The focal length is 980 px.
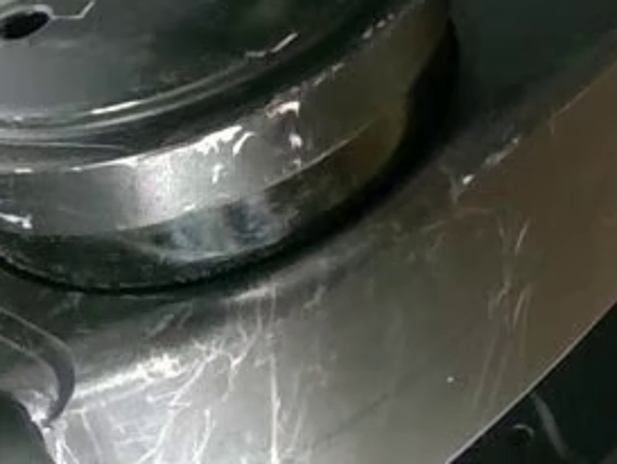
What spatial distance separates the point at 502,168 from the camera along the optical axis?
277 mm

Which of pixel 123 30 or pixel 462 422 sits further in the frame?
pixel 462 422

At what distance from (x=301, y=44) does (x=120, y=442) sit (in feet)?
0.356

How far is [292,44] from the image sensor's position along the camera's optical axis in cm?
22.4

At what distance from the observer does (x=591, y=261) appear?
338 mm

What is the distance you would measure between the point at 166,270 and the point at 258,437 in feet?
0.182

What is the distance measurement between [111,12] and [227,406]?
102mm

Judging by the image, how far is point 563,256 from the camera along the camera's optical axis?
324 mm

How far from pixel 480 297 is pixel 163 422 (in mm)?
101

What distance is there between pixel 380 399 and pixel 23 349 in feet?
0.324

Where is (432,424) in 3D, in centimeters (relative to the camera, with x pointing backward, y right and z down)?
(-31.9, 4.1, 6.2)

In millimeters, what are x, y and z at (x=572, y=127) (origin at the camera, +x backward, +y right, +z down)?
(-292, 82, -32)

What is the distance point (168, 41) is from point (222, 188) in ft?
0.116

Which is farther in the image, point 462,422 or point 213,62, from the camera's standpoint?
point 462,422

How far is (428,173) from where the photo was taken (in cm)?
26.4

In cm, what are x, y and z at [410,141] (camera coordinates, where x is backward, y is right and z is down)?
(-25.9, 2.8, -2.4)

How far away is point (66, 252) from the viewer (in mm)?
253

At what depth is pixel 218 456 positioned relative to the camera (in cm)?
27.1

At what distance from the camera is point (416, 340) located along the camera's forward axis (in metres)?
0.290

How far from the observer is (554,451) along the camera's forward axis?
475 millimetres
